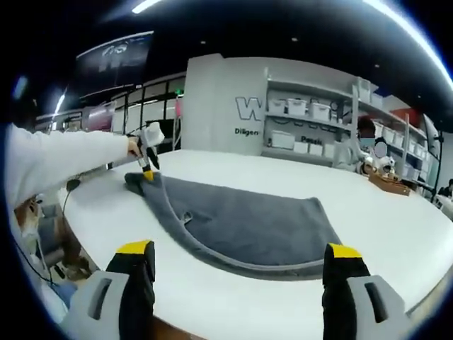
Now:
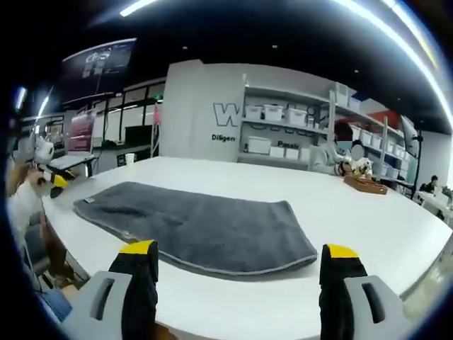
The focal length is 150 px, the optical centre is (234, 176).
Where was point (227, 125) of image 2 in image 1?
[250, 118]
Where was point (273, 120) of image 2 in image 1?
[297, 114]
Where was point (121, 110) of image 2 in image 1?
[141, 105]
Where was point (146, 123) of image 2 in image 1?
[167, 117]
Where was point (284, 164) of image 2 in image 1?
[309, 160]
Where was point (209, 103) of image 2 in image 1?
[231, 97]
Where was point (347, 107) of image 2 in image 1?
[369, 103]
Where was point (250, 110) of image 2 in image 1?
[274, 104]
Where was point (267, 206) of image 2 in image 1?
[298, 203]
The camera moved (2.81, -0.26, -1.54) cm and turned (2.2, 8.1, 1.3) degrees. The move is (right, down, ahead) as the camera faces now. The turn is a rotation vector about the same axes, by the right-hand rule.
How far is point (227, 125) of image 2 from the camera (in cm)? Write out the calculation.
Match in image 1: (250, 118)
Lens distortion: small
With the camera's turn undone = (250, 118) rotated by (-2.2, -8.1, -1.3) degrees = (227, 125)
Parallax in x = 227 - 227 = 0 px, too small to triangulate
Depth ≈ 276.7 cm
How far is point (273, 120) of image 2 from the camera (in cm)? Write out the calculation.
Match in image 1: (297, 114)
Lens distortion: too large to triangulate
Depth ≈ 209.9 cm
